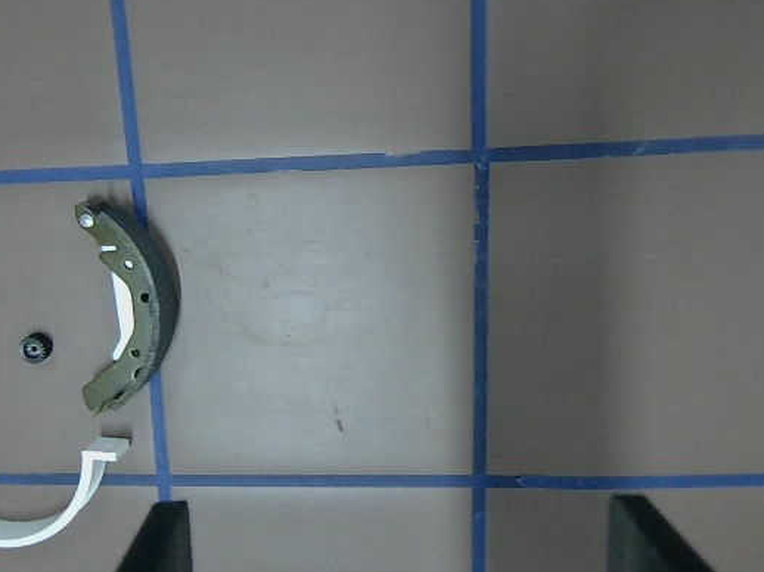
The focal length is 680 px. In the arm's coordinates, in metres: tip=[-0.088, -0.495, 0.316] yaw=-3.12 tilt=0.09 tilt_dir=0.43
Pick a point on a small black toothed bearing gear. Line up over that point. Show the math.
Small black toothed bearing gear: at (37, 344)
Where the gripper would land: (402, 278)
Offset right in the image ≈ -0.270 m
Offset up in the image ≈ -0.046 m
Image right, in the arm's axes = (cos(yaw), sin(yaw)) = (cos(-3.12), sin(-3.12)) = (-1.000, -0.022)
Image up, in the arm's axes = (-sin(yaw), cos(yaw)) = (0.022, -1.000)
Move = offset right × image right + offset up × image up = -0.270 × (-1.000, -0.022) + (-0.046) × (0.022, -1.000) = (0.269, 0.052) m
New position = tip + move = (-0.088, -0.495) + (0.269, 0.052) = (0.181, -0.443) m
Length of the move = √(0.269² + 0.052²) = 0.274 m
Lined up before the move (within 0.02 m)? 0.274 ≥ 0.02, so no
